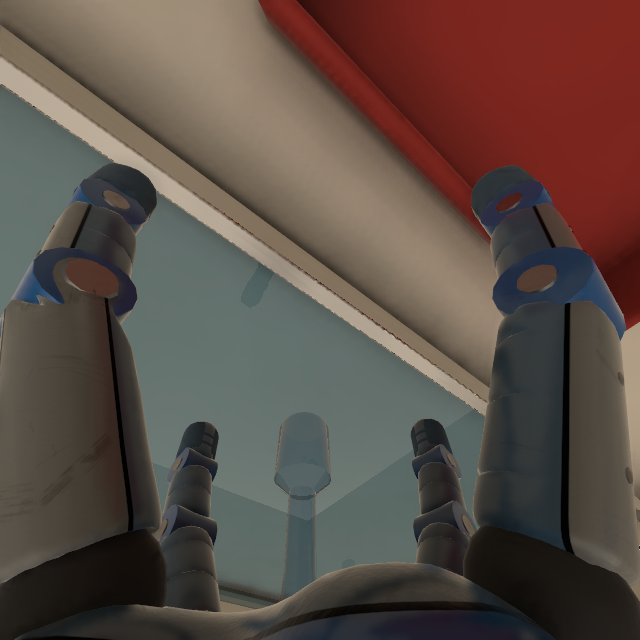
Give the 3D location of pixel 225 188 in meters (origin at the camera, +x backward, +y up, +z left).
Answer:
(-0.198, 0.083, 0.060)

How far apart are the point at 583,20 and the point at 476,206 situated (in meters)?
0.15

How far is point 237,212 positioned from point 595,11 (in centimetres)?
20.5

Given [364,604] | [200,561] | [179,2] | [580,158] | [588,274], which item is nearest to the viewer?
[364,604]

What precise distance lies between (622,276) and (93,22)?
345mm

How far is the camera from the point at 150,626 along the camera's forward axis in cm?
3.3

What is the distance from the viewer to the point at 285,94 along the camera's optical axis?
0.17 metres

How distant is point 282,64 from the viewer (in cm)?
16.6

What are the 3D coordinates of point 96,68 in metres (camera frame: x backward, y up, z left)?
(-0.165, 0.133, 0.118)

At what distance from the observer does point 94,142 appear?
0.15 meters

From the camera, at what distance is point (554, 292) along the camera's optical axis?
0.06m

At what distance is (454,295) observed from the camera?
0.792ft

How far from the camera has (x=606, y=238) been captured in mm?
215

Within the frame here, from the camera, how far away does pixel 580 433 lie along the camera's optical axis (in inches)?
1.67

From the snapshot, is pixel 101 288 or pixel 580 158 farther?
pixel 580 158

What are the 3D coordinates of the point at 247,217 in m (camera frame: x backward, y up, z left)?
(-0.183, 0.060, 0.042)

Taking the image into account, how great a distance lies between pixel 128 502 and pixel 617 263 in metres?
0.30

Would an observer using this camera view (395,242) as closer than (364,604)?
No

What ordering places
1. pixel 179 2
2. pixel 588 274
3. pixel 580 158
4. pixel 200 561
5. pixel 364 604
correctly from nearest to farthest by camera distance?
pixel 364 604, pixel 588 274, pixel 200 561, pixel 179 2, pixel 580 158

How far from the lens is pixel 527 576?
3.7cm

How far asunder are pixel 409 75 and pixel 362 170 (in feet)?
0.17

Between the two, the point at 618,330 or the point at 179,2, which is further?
the point at 179,2

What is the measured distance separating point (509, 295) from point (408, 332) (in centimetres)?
17.4
